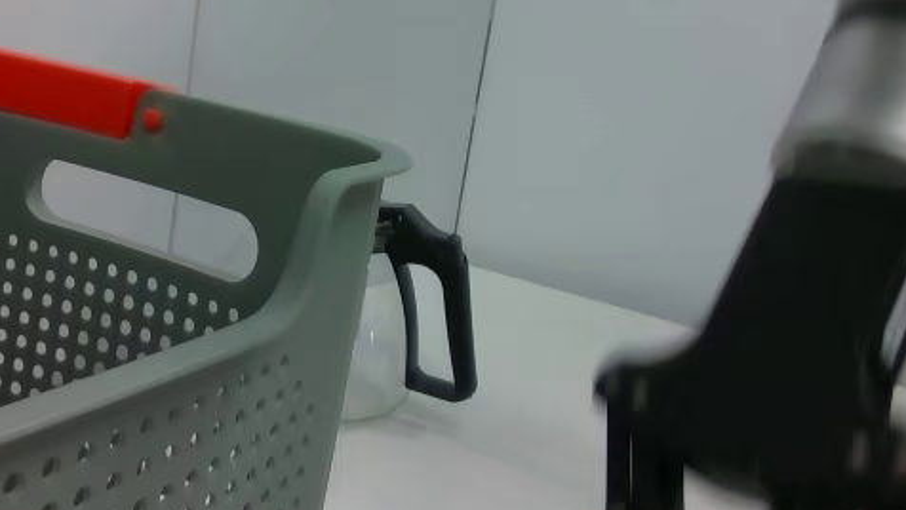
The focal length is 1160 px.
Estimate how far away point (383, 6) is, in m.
0.850
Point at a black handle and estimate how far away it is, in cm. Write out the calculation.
Location: (408, 238)
Endpoints: (409, 205), (454, 400)
Span in pixels = √((454 − 409)² + (400 − 205)²) = 200 px
Physical span ≈ 11.1 cm
Distance = focal length × physical span / span in pixels = 1160 × 11.1 / 200 = 64.4 cm
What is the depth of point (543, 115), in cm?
98.5
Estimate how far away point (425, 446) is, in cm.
61.6
